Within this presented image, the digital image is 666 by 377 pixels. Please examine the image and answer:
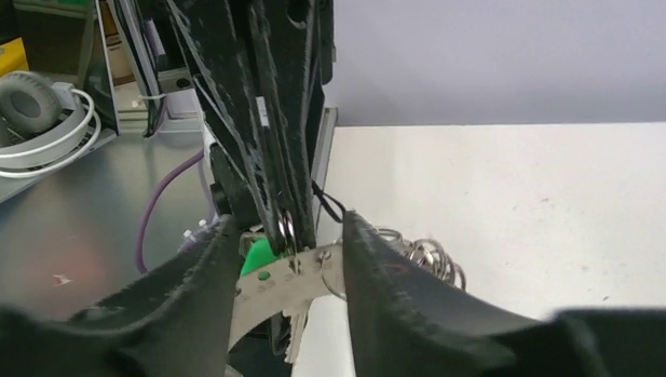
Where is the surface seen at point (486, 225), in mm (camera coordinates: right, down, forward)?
(164, 39, 520)

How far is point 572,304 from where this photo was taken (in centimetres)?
43.6

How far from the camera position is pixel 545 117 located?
2.297 feet

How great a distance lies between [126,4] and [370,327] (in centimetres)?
68.5

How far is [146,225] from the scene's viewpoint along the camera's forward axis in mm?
554

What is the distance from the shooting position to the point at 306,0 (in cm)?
15.1

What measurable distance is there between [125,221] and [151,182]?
0.258ft

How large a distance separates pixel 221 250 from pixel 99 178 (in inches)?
24.13

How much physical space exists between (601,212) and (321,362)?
0.34 metres

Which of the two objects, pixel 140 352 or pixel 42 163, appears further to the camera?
pixel 42 163

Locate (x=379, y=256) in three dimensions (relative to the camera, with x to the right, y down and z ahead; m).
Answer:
(0.010, 0.015, 0.106)

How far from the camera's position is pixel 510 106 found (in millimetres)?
697

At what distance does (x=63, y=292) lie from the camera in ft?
1.59

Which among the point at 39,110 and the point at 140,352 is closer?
the point at 140,352

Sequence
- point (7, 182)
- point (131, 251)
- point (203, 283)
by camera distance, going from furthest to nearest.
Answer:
point (7, 182) > point (131, 251) > point (203, 283)

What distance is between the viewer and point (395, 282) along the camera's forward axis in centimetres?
9.1

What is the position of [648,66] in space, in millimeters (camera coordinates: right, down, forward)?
(414, -162, 639)

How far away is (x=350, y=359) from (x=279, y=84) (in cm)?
31.3

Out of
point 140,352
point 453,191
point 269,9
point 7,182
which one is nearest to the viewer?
point 140,352

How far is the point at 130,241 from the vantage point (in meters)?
0.54

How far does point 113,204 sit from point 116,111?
0.17 meters

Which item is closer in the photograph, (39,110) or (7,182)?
(7,182)

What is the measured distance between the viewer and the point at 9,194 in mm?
597
